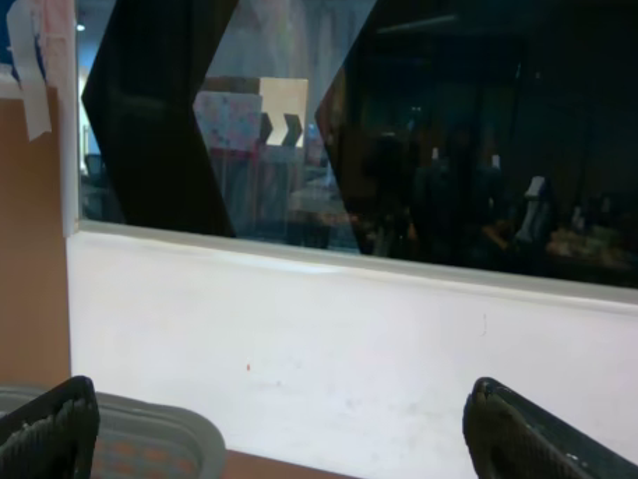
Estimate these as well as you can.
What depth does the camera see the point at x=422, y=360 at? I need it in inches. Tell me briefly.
28.7 inches or so.
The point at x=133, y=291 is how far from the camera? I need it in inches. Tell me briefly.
Looks like 30.6 inches.
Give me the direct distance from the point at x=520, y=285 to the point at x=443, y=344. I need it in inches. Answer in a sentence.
My estimate is 5.7 inches.
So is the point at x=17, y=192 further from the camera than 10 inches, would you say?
yes
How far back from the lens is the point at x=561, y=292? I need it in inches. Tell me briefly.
Around 27.6 inches.
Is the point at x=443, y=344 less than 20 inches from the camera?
no
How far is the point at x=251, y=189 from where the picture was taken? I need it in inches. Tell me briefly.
Around 29.5 inches.
